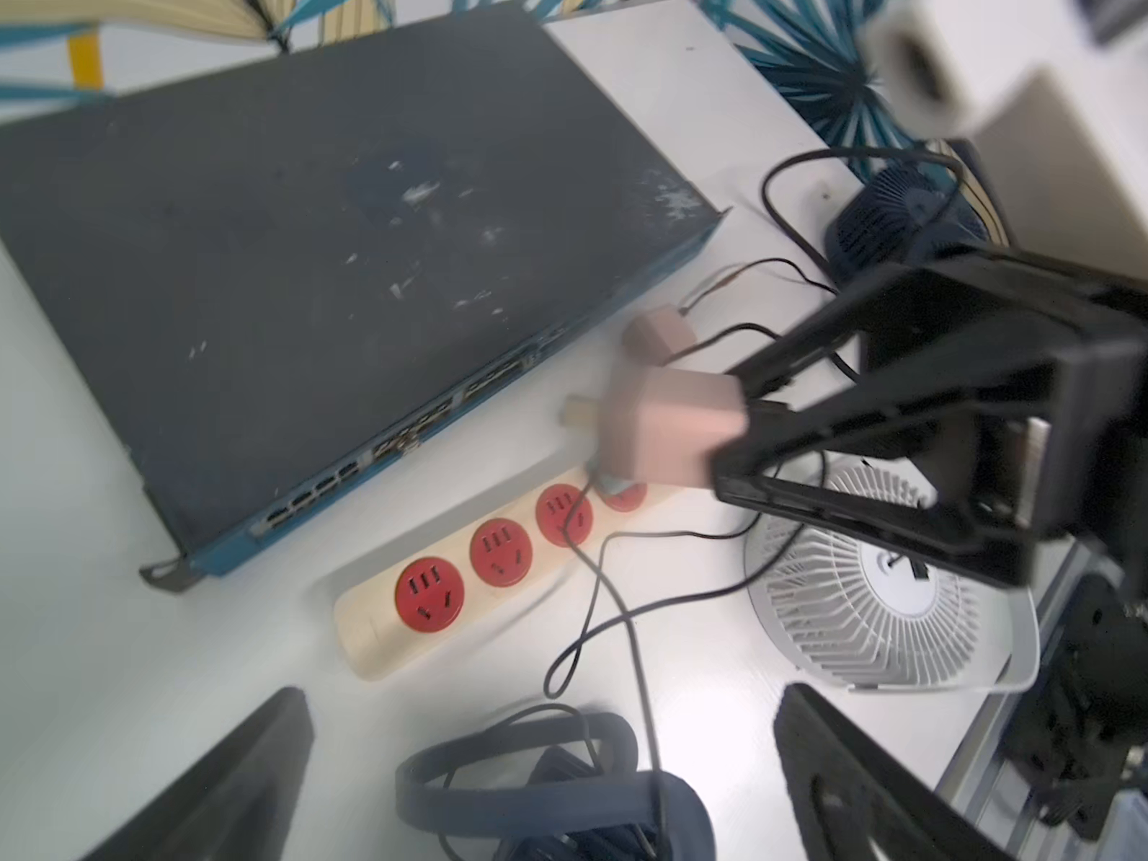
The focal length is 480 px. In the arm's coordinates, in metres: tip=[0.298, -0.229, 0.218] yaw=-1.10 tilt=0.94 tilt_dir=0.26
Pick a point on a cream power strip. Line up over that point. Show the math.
Cream power strip: pixel (376, 639)
Where the gripper would land: (445, 684)
Error right in the image ≈ -0.039 m
Error up in the image ≈ 0.020 m
Image right, in the arm's axes = (cos(yaw), sin(yaw)) = (cos(-1.10), sin(-1.10)) = (0.454, -0.891)
Image up, in the arm's axes = (-sin(yaw), cos(yaw)) = (0.891, 0.454)
Move = error right · image right + error up · image up = -0.039 · (0.454, -0.891) + 0.020 · (0.891, 0.454) = (0.000, 0.044) m
New position = tip + move = (0.298, -0.229) + (0.000, 0.044) = (0.298, -0.185) m
Distance to move = √(0.000² + 0.044²) = 0.044 m
Lined up before the move (within 0.02 m)? 0.044 ≥ 0.02, so no
